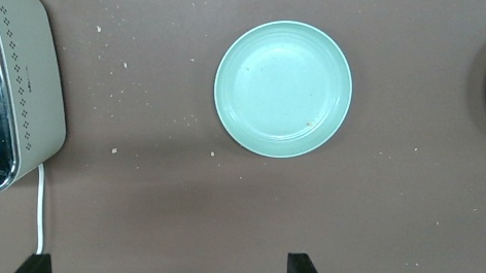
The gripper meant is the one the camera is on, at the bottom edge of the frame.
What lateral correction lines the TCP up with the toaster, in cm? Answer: 19.1 left
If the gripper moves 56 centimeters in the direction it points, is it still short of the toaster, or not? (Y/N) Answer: N
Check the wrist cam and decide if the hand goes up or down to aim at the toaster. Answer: up
